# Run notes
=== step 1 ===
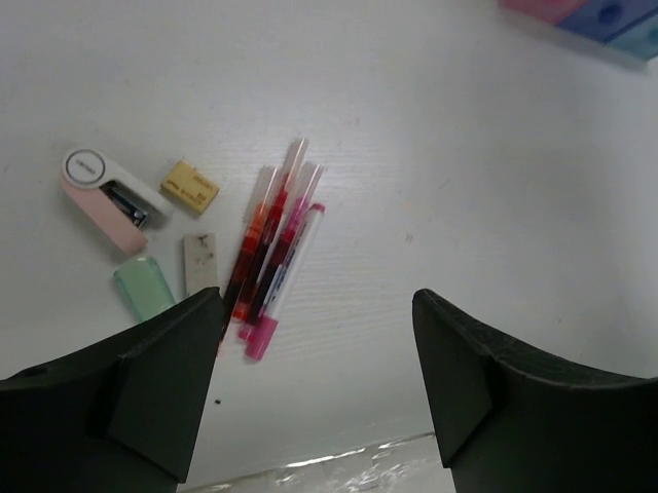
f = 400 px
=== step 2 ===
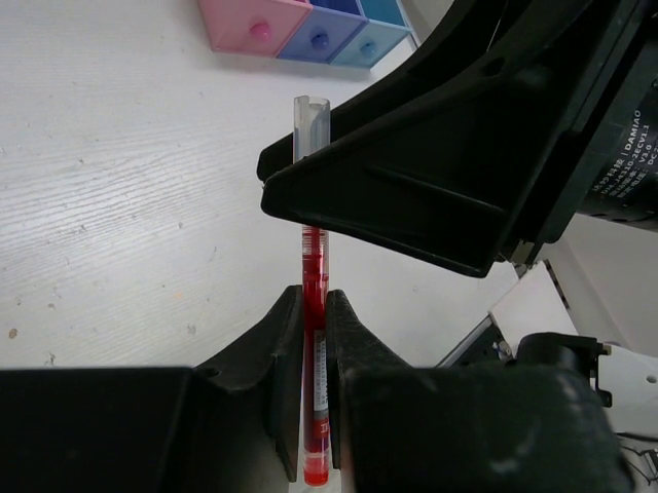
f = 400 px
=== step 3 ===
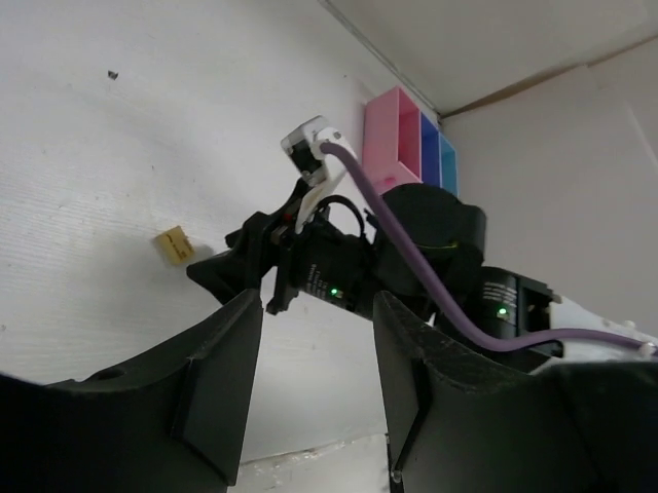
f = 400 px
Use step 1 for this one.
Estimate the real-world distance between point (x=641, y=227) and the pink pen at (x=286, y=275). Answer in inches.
15.9

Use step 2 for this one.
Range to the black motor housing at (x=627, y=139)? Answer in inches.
5.3

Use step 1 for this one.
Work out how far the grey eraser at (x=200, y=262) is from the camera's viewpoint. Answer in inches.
10.5

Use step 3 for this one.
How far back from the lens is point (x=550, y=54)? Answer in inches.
33.4

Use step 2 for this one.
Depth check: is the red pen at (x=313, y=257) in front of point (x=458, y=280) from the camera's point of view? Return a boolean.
True

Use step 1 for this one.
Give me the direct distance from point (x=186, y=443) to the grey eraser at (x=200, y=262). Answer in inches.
6.6

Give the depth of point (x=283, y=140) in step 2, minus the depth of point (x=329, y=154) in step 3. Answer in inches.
-4.7

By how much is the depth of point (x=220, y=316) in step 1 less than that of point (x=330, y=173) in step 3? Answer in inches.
4.9

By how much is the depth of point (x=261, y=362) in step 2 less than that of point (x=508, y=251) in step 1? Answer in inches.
11.4

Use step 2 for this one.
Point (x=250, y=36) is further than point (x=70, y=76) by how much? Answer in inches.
3.2

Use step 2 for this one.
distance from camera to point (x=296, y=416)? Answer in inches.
3.8

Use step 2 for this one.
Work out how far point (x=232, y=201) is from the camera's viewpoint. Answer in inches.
14.0

